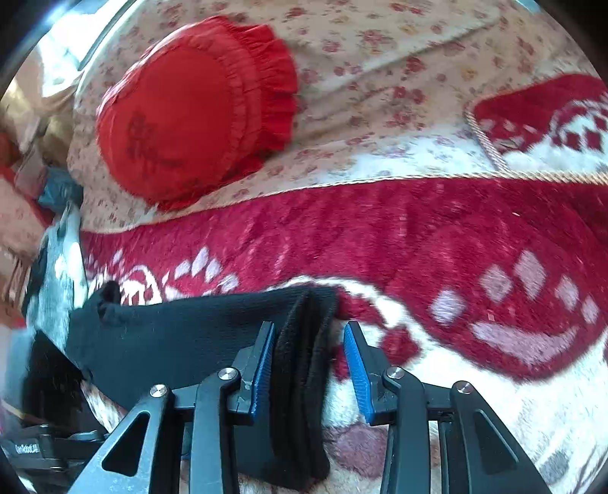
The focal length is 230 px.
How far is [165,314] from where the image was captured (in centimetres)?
17.5

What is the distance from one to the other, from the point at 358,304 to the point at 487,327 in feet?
0.25

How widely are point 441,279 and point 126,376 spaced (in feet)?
0.91

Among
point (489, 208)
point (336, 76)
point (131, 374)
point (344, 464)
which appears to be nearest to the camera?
point (344, 464)

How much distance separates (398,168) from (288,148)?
19.5 cm

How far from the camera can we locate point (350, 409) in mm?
105

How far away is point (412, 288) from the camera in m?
0.12

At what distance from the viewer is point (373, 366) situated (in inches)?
3.26

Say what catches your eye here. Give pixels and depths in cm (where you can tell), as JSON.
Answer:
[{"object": "floral cream sheet", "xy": [380, 57]}, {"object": "red ruffled cushion", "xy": [190, 114], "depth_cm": 23.8}, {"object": "red-and-white patterned blanket", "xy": [456, 247], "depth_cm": 11.9}]

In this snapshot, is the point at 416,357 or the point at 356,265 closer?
the point at 416,357

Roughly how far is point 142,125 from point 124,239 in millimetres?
244

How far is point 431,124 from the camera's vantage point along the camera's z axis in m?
0.24

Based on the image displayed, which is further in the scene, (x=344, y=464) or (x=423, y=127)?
(x=423, y=127)

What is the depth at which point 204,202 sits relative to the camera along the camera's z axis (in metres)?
0.34

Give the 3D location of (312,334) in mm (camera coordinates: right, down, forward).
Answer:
(4, 36, 126)

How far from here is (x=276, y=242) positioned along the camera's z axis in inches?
7.32

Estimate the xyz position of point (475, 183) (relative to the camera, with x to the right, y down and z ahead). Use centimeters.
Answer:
(12.7, -6.4, 13.3)

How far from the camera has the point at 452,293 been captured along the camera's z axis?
110 millimetres
